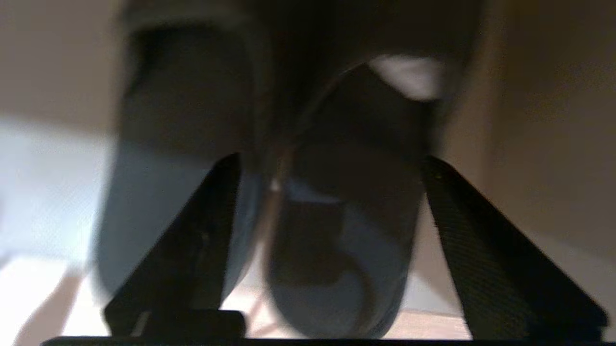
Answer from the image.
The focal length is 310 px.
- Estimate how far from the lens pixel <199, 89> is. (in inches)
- Roughly 6.1in
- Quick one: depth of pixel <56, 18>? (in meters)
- Roughly 0.156m
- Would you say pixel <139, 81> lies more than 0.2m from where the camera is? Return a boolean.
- False
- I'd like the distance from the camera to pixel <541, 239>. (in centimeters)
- Roughly 15.1cm
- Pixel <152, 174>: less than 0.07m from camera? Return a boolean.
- False
